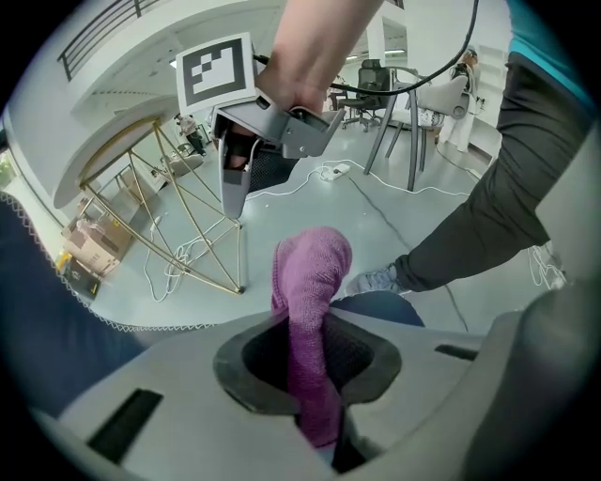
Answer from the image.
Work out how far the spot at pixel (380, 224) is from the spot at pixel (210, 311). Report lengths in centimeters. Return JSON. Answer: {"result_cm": 91.3}
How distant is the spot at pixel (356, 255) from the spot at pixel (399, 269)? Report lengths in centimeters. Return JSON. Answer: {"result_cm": 21.1}
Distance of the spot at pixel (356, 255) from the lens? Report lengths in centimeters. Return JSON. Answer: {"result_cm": 59.5}
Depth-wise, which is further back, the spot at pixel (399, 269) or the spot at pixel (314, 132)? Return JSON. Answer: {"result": "spot at pixel (399, 269)"}
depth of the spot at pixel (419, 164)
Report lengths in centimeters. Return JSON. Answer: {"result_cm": 98.0}
